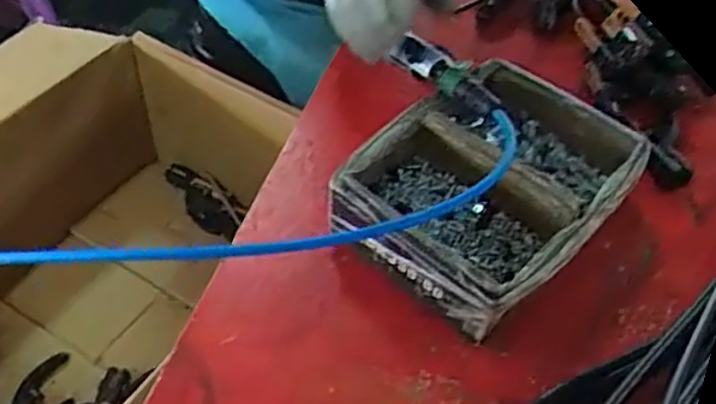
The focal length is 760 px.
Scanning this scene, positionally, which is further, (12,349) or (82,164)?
(82,164)

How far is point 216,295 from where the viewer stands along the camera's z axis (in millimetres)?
636

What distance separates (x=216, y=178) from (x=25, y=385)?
1.179 feet

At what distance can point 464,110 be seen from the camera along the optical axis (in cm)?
69.8

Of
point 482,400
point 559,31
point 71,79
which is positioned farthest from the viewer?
point 71,79

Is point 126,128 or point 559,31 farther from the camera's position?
point 126,128

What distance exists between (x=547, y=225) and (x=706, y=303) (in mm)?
136

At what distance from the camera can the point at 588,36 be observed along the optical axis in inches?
34.42

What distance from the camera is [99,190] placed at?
109.1 cm

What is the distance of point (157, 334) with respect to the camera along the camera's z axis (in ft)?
3.20

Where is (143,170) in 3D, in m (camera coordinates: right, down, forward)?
(-0.307, -0.046, 1.085)

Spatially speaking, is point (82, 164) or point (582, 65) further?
point (82, 164)

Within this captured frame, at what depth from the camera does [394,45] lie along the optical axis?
0.76 m

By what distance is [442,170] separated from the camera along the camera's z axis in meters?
0.70

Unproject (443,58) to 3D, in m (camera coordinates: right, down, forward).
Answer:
(0.084, -0.140, 0.739)

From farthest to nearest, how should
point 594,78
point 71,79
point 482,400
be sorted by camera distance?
point 71,79
point 594,78
point 482,400

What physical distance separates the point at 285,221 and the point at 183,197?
0.43 meters

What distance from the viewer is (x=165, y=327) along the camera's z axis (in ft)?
3.19

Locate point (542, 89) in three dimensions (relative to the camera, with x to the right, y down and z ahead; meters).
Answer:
(0.171, -0.104, 0.702)

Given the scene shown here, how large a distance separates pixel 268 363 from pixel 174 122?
52.5 centimetres

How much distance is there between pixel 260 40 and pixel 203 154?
0.17 metres

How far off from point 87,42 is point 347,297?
0.56 meters

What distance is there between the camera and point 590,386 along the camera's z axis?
560 millimetres
